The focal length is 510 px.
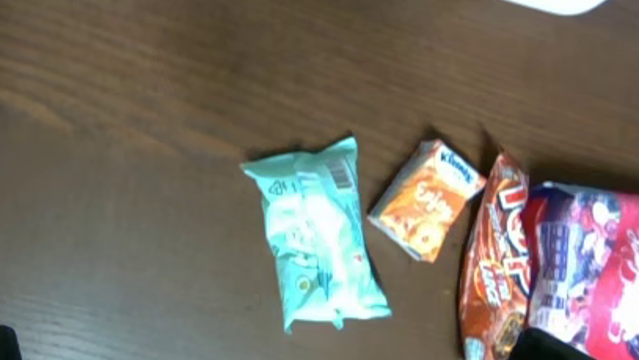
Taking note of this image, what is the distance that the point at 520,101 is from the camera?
0.426m

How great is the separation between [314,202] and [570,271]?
177 mm

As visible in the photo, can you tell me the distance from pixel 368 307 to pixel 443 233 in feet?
0.240

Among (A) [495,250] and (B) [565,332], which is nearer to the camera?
(B) [565,332]

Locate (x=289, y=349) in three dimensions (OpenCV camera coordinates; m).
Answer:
(-0.022, 0.121, 0.364)

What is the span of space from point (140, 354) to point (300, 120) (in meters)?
0.198

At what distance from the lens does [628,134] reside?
0.453 meters

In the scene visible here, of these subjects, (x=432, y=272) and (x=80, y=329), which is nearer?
(x=80, y=329)

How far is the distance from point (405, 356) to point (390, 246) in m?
0.082

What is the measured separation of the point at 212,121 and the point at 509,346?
0.262m

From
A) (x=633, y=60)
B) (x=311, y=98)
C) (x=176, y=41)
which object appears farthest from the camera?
(x=633, y=60)

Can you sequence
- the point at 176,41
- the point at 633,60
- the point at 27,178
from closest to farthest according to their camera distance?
the point at 27,178
the point at 176,41
the point at 633,60

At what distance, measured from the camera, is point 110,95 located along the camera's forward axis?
1.102 ft

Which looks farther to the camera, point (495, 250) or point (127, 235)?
point (495, 250)

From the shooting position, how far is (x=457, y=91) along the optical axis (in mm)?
410

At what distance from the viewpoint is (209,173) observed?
0.353 m

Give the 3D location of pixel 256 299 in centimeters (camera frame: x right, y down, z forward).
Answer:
(-4.5, 8.4, 35.9)

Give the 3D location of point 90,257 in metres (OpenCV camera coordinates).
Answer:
(-0.154, 0.052, 0.328)

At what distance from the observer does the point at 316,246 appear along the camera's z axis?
34.6 cm

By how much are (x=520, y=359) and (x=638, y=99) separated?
1.440 feet

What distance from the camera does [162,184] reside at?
34.4cm

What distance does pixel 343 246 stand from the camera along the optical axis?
1.150 feet

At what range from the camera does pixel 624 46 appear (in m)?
0.456
